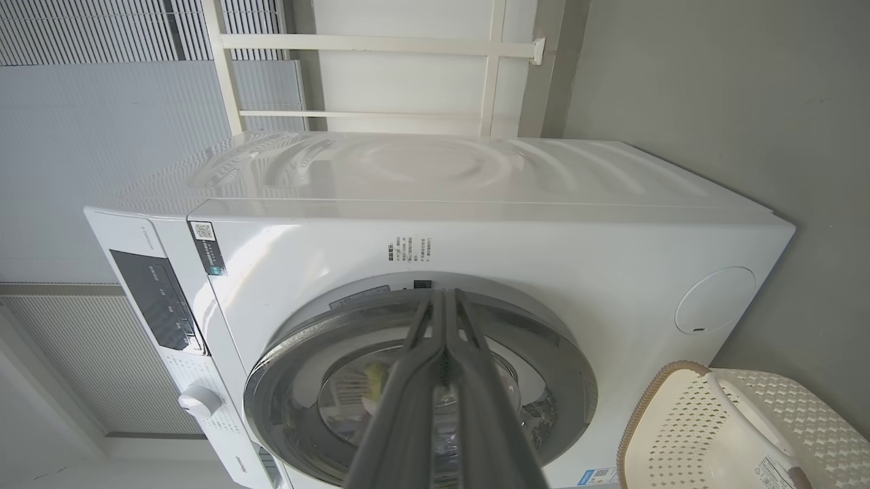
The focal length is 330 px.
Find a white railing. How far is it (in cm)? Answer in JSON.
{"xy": [497, 49], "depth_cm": 89.9}
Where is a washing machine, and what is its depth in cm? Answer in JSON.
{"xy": [282, 243], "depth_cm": 34.3}
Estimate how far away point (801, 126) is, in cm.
35.2
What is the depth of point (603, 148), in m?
0.61
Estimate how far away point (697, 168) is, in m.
0.50
